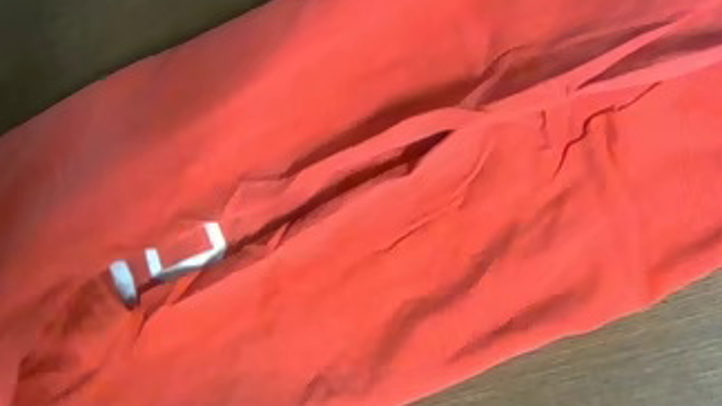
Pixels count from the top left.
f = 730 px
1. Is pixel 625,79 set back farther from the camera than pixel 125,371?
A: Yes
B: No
B
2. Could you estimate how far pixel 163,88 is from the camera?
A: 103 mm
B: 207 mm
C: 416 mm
C
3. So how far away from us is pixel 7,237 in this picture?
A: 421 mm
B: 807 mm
A
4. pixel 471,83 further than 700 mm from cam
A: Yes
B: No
B
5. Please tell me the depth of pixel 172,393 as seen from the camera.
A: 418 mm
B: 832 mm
A
